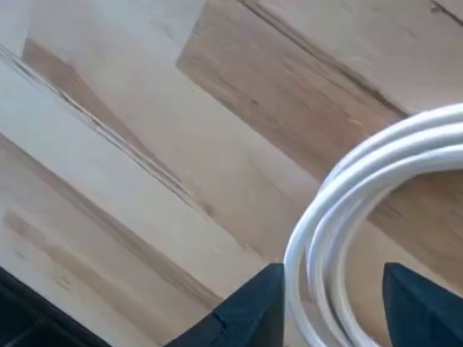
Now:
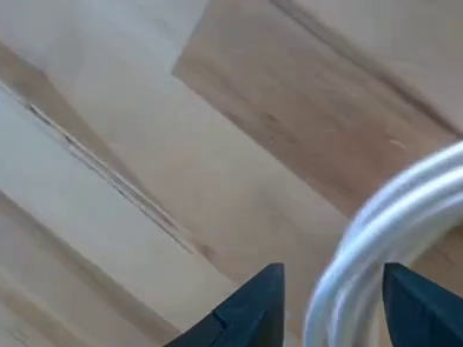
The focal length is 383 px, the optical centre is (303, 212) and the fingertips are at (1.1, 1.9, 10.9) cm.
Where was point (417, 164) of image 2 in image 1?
[371, 137]
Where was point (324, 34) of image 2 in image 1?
[292, 35]
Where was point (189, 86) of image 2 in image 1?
[189, 77]
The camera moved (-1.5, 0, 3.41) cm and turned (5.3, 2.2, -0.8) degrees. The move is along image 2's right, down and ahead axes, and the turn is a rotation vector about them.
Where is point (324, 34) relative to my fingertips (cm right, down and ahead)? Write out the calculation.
In image 1: (292, 35)
Lens distortion: small
Without the rotation = (292, 35) rotated by (-5.3, -2.2, 0.8) degrees = (280, 76)
Shift in x = 280 - 324 = -44 px
Pixels from centre = 280 - 303 = -23 px
Depth = (focal length · move right - pixels from centre · move ahead) / shift = (383 · (-1.5) - (-23) · 3.41) / (-44) = (-574.5 - (-78.43)) / (-44) = -496.07 / (-44) = 11.3 cm
Right of the camera = (x - centre x) · depth / focal length = (324 - 303) · 11.3 / 383 = 0.6 cm
Down from the camera = (y - centre y) · depth / focal length = (34 - 212) · 11.3 / 383 = -5.3 cm
Offset = (right, down, depth) - fingertips = (0.6, -5.3, 11.3) - (1.1, 1.9, 10.9) = (-0.5, -7.2, 0.4) cm
Would closing now pinch that exact spot? no
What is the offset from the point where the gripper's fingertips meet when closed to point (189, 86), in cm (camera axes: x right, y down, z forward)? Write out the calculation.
In image 1: (189, 77)
Lens distortion: small
Without the rotation = (189, 77) rotated by (-5.3, -2.2, 0.8) degrees = (178, 113)
Shift in y = 113 - 86 = 27 px
Pixels from centre = 113 - 212 = -99 px
Depth = (focal length · move down - pixels from centre · move ahead) / shift = (383 · 0 - (-99) · 3.41) / 27 = (0 - (-337.59)) / 27 = 337.59 / 27 = 12.5 cm
Right of the camera = (x - centre x) · depth / focal length = (189 - 303) · 12.5 / 383 = -3.7 cm
Down from the camera = (y - centre y) · depth / focal length = (86 - 212) · 12.5 / 383 = -4.1 cm
Offset = (right, down, depth) - fingertips = (-3.7, -4.1, 12.5) - (1.1, 1.9, 10.9) = (-4.8, -6.0, 1.6) cm
Would closing now pinch that exact spot? no
